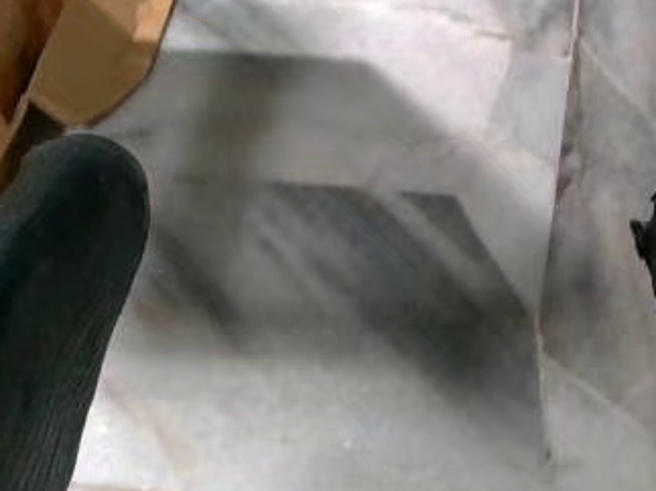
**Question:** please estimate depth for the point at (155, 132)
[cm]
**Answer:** Approx. 87 cm

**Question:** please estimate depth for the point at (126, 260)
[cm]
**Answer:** Approx. 9 cm

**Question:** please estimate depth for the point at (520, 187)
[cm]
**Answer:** Approx. 83 cm

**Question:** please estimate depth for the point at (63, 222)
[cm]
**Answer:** Approx. 8 cm

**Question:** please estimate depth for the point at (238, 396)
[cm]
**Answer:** Approx. 76 cm

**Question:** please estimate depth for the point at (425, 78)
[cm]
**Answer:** Approx. 89 cm

